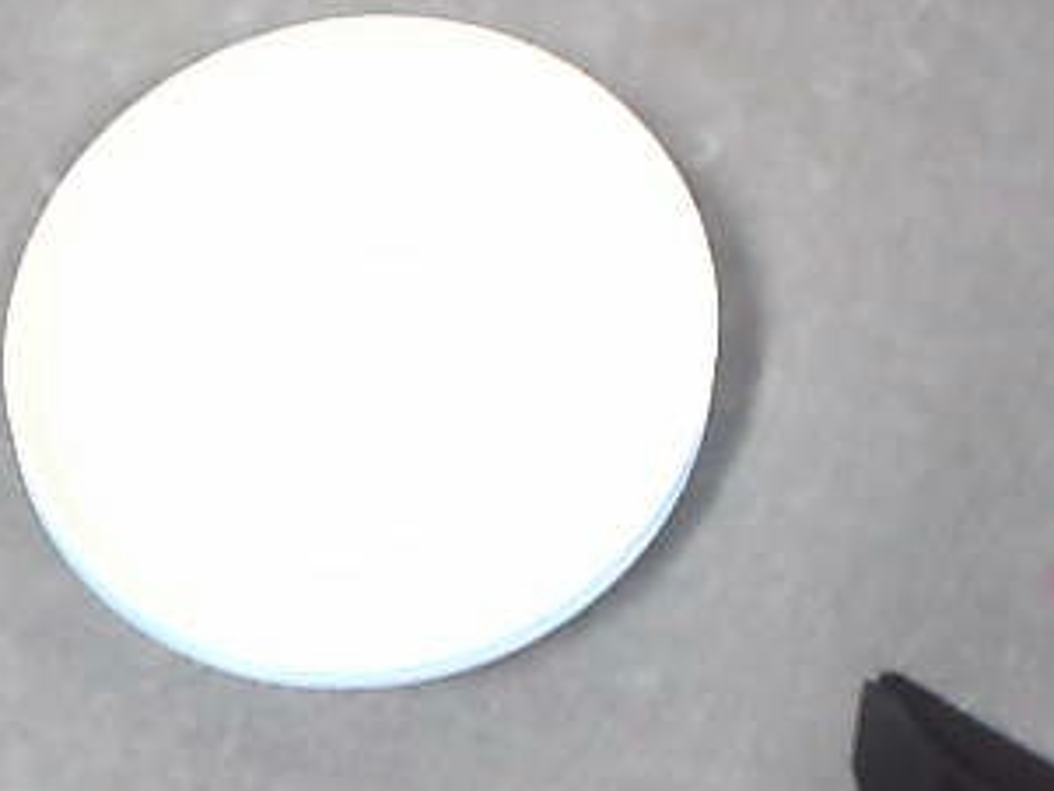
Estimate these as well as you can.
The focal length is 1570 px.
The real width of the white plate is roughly 207 millimeters.
